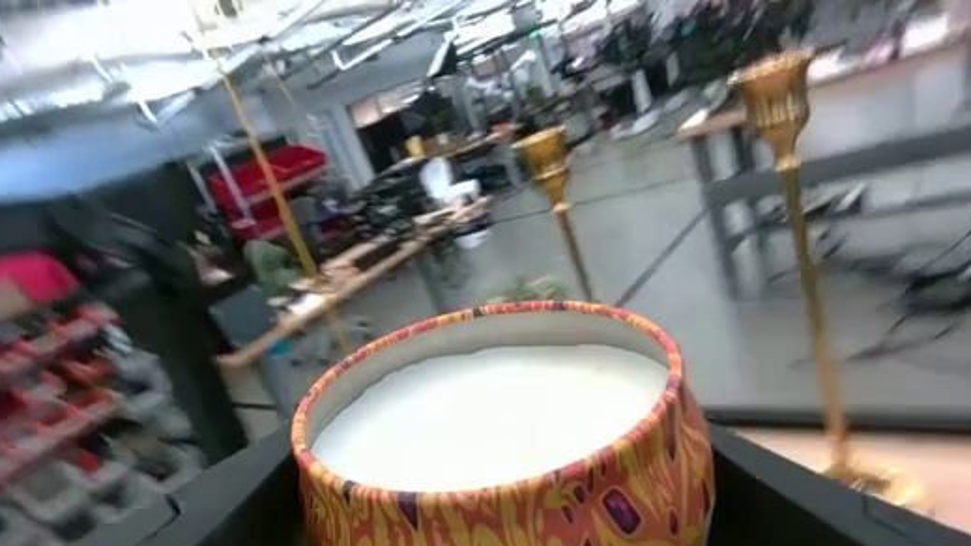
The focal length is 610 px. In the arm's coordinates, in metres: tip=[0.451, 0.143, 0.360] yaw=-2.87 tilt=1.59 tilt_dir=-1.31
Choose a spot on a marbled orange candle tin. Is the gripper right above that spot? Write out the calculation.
Marbled orange candle tin: pixel (494, 466)
Where the gripper would land: (487, 443)
Error right in the image ≈ 0.002 m
Error up in the image ≈ -0.021 m
Image right, in the arm's axes = (cos(yaw), sin(yaw)) = (cos(-2.87), sin(-2.87)) = (-0.963, -0.268)
Image up, in the arm's axes = (-sin(yaw), cos(yaw)) = (0.268, -0.963)
Move = error right * image right + error up * image up = 0.002 * (-0.963, -0.268) + (-0.021) * (0.268, -0.963) = (-0.008, 0.020) m
New position = tip + move = (0.451, 0.143) + (-0.008, 0.020) = (0.443, 0.163) m
Distance to move = sqrt((-0.008)^2 + 0.020^2) = 0.022 m
Lined up (within 0.02 m)? 0.022 >= 0.02, so no
